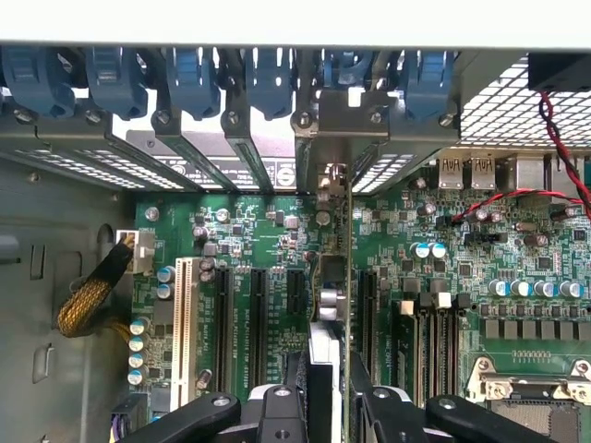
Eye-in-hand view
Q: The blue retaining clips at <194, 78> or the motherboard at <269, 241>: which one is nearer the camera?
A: the blue retaining clips
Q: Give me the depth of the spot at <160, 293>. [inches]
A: 8.1 inches
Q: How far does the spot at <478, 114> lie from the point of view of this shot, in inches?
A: 5.4 inches
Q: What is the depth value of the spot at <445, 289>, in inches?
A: 8.2 inches
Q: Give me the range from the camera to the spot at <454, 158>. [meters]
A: 0.195 meters
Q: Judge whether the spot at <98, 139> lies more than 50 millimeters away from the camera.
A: yep
